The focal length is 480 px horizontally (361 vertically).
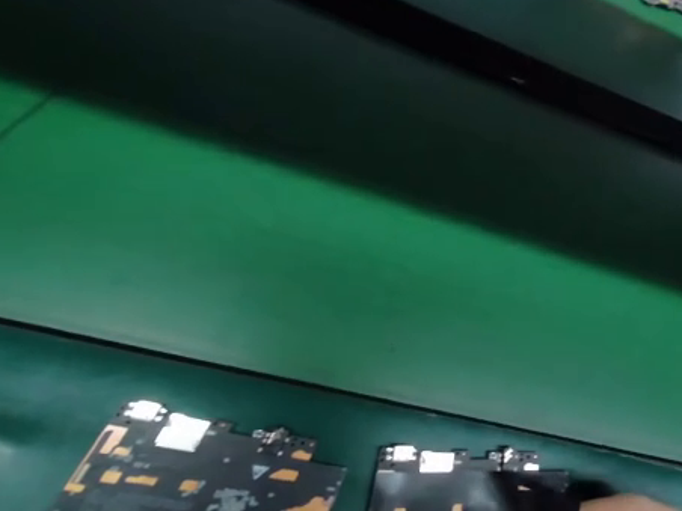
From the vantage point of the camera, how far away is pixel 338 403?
0.226 meters

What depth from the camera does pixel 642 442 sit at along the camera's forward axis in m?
0.239

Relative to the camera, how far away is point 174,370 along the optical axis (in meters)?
0.222

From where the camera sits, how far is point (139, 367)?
22.0 cm

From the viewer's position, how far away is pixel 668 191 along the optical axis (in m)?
0.322

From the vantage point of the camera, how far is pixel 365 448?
0.217m

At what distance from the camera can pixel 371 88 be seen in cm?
30.5

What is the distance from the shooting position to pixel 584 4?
399 millimetres
